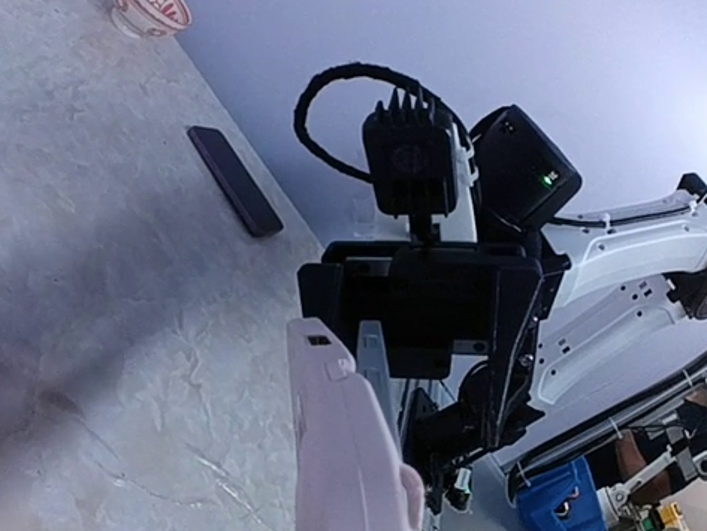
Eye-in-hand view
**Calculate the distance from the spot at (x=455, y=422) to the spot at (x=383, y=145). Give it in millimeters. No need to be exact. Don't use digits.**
Four hundred sixty-one millimetres

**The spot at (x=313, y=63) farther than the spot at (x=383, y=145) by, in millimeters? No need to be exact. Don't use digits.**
Five hundred twenty-two millimetres

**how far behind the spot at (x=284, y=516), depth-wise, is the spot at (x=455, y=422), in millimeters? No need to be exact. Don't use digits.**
Two hundred forty-nine millimetres

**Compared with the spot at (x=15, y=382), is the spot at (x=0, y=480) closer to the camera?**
Yep

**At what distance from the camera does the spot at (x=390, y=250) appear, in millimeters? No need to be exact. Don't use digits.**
Two hundred sixty millimetres

